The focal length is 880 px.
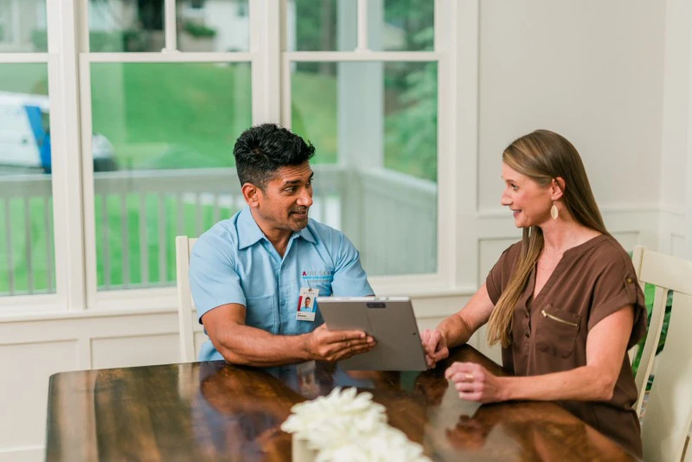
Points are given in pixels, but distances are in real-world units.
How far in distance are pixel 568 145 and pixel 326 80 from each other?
151 centimetres

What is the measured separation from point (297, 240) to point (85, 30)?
1.30 m

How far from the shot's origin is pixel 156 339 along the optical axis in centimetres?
330

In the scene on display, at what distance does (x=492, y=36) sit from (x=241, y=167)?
1.45 metres

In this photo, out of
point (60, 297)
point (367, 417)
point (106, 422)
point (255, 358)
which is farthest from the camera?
point (60, 297)

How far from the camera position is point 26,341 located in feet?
10.5

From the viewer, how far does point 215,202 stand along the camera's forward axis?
11.3 ft

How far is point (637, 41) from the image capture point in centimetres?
365

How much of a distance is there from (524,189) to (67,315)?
6.02 ft

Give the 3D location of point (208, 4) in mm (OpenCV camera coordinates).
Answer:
(-514, -842, 3293)

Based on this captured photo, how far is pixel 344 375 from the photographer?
2.10 m

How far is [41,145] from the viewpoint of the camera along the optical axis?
10.5 ft

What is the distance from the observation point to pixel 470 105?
3.49 meters

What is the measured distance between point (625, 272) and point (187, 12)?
1.98 m

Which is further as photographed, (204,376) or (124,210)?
(124,210)

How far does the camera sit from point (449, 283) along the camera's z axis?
3.60 metres

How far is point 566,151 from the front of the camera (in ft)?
7.00

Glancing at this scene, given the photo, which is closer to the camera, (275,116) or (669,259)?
(669,259)

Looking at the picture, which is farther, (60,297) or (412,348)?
(60,297)

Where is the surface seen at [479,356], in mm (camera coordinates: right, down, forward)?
(337, 317, 2229)

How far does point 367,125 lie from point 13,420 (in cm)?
174

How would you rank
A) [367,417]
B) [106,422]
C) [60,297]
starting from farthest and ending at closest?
[60,297] > [106,422] > [367,417]

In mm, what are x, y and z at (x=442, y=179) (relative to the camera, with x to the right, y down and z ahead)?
(391, -209, 3590)
